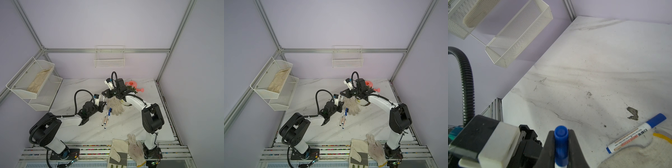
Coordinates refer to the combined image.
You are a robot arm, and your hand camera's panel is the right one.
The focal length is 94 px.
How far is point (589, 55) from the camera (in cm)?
39.2
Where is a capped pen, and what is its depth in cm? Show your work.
Location: (631, 133)
Endpoints: (607, 151), (664, 115)
Size in the image = √((664 − 607)² + (151 − 115)²) = 67 px
Real size ≈ 13.8 cm
Distance from the camera = focal length × real size ÷ size in the image = 94 × 13.8 ÷ 67 = 19.4 cm
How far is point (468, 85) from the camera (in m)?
0.106
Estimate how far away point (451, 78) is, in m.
0.473
